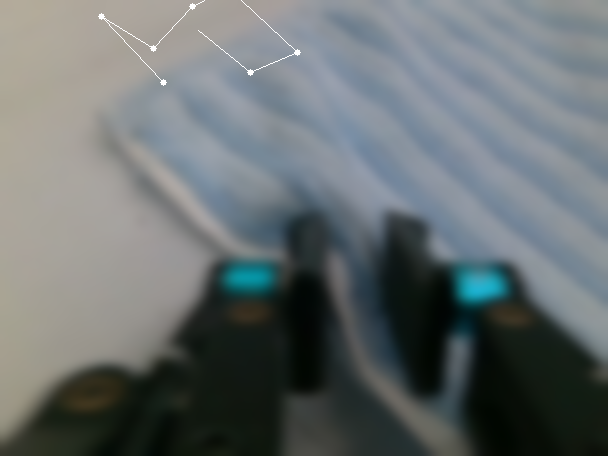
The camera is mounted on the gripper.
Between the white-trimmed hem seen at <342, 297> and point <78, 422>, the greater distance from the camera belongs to the white-trimmed hem seen at <342, 297>.
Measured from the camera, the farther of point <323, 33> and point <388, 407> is point <323, 33>.
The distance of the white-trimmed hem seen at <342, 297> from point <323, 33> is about 11.9 cm.
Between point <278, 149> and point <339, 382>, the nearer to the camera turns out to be point <339, 382>.
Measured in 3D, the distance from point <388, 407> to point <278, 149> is 7.4 cm.
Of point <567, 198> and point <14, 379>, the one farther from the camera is point <567, 198>.
